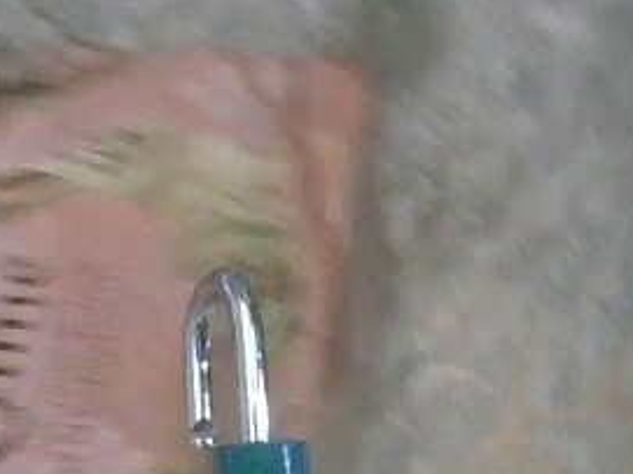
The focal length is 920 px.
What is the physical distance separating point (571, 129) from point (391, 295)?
82 millimetres

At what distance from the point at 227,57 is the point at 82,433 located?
101 mm

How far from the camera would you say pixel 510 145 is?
308 mm

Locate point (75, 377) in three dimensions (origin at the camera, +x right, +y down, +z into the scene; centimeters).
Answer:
(-5.3, 3.1, 19.7)

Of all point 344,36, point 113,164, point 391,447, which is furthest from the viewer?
point 344,36

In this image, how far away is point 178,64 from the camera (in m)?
0.235

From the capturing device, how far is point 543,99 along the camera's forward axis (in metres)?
0.314

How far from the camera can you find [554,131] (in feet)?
1.008

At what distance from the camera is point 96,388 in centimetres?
19.5

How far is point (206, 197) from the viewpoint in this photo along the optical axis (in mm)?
214

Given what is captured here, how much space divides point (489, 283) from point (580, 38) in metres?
0.098

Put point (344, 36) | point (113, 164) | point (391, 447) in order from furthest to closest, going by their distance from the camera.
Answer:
point (344, 36), point (391, 447), point (113, 164)

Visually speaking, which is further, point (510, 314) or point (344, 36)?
point (344, 36)

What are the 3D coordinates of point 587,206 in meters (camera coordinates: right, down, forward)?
(0.084, -0.009, 0.292)

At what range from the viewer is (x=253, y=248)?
8.07 inches

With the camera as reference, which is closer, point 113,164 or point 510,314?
point 113,164

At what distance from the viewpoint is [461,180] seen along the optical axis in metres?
0.304

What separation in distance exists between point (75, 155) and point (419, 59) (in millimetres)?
148

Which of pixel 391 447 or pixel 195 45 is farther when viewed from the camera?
pixel 195 45

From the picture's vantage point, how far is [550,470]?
254 mm

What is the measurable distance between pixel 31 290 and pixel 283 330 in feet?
0.202

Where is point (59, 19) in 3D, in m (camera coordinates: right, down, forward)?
(-0.104, -0.087, 0.371)

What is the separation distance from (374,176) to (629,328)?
3.71 inches
